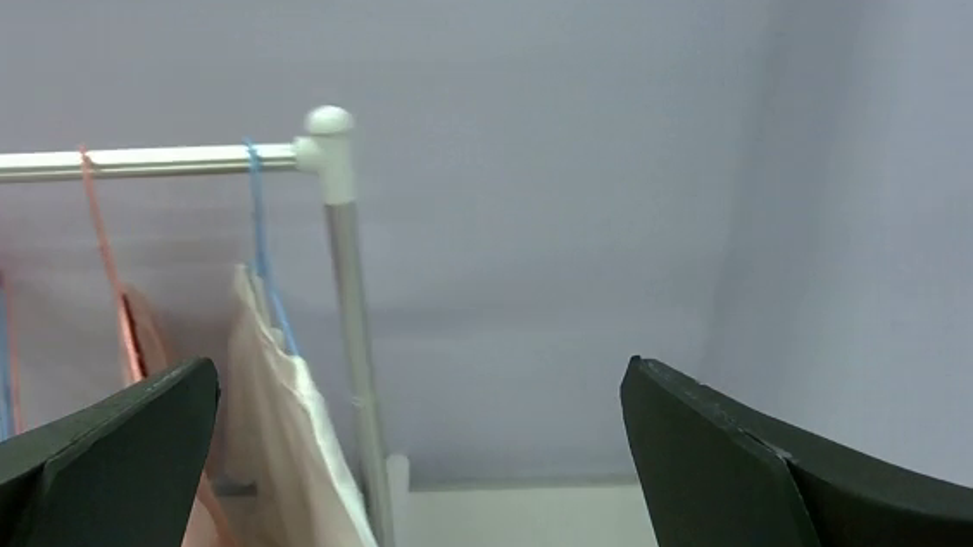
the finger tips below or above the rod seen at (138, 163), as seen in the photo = below
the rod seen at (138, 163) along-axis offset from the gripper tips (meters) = 0.271
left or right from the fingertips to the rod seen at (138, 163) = left
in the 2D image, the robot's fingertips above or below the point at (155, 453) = above
